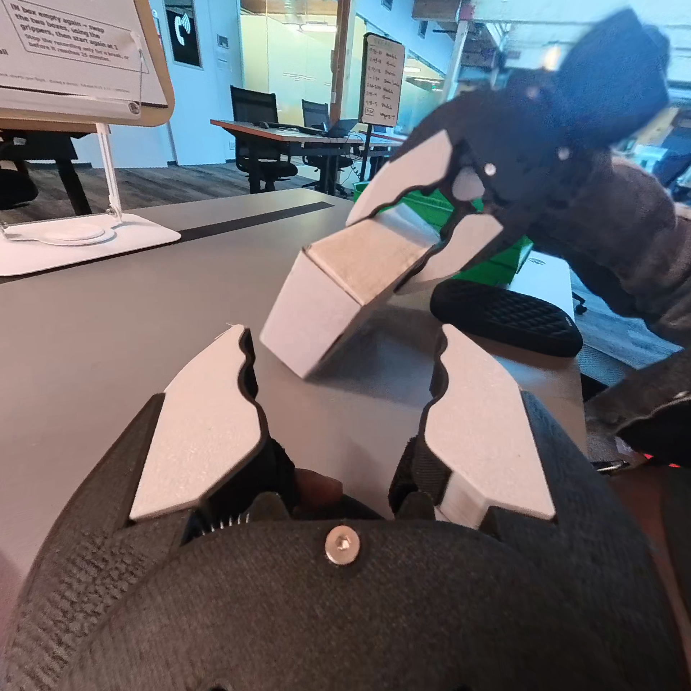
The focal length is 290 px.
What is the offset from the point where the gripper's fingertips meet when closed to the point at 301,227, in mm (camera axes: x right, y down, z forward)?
(-90, -234, 453)

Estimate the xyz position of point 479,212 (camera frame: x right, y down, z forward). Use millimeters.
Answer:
(99, -98, 213)

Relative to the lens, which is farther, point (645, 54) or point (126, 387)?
point (126, 387)

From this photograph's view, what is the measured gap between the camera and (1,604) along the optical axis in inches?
4.96

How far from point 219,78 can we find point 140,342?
5.966m

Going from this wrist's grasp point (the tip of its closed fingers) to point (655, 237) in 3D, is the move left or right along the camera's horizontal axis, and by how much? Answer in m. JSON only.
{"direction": "right", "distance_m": 0.277}

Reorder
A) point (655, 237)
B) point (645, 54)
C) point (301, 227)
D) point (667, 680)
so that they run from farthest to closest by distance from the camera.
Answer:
1. point (301, 227)
2. point (655, 237)
3. point (645, 54)
4. point (667, 680)

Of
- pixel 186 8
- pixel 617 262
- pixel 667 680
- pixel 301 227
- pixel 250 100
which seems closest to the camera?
pixel 667 680

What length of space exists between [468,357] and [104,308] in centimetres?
35.3

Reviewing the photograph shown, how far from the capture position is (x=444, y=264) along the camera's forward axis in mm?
228

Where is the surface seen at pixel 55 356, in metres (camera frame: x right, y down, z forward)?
(-0.240, 0.009, 0.240)

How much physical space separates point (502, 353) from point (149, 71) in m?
0.582

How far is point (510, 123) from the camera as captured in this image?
0.597 feet

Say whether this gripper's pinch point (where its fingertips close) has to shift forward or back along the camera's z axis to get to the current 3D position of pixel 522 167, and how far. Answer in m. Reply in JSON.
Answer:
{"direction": "forward", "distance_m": 0.046}

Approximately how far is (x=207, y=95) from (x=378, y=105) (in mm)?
4343

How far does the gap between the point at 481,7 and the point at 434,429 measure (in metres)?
7.988

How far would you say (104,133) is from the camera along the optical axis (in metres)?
0.388

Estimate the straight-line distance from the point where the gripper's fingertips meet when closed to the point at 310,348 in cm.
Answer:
8.1

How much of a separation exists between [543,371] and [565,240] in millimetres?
134

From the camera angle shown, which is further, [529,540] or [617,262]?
[617,262]

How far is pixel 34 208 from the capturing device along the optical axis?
2.352 meters

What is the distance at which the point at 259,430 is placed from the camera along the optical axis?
0.246 feet

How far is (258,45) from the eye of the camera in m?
4.300

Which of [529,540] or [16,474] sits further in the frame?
[16,474]

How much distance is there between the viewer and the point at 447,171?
0.201 m

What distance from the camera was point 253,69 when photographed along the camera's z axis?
4496mm

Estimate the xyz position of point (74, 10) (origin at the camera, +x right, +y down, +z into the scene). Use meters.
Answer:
(-0.300, -0.371, 0.321)
